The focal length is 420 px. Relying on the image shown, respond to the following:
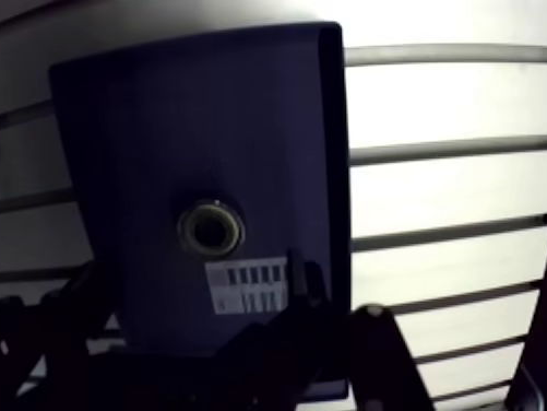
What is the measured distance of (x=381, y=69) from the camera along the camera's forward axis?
187mm

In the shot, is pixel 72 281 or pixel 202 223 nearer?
pixel 72 281

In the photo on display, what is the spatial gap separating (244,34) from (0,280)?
226mm

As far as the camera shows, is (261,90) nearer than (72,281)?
No

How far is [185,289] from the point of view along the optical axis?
0.230 metres

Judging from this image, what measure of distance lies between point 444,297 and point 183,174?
175 millimetres

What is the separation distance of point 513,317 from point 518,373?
8.6 cm

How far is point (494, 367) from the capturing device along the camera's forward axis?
270mm

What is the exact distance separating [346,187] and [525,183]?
117 mm

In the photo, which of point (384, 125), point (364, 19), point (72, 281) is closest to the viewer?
point (72, 281)

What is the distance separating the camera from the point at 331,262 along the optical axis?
0.218m

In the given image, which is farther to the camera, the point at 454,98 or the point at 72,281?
the point at 454,98

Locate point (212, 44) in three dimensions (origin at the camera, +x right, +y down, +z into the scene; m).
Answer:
(-0.027, -0.073, 0.177)

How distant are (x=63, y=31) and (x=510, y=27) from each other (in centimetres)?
22.4

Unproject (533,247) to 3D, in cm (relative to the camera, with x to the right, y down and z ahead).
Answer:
(16.4, 2.6, 22.6)

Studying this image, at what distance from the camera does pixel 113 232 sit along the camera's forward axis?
0.706ft

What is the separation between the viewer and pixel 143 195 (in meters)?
0.207

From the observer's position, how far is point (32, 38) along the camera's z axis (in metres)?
0.177

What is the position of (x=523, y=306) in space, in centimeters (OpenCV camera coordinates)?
(17.3, 6.9, 24.6)

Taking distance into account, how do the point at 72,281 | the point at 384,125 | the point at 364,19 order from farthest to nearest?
1. the point at 384,125
2. the point at 364,19
3. the point at 72,281

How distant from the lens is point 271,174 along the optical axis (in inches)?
7.96

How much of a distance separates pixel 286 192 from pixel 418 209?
0.073 meters

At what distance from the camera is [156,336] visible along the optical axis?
0.244 meters
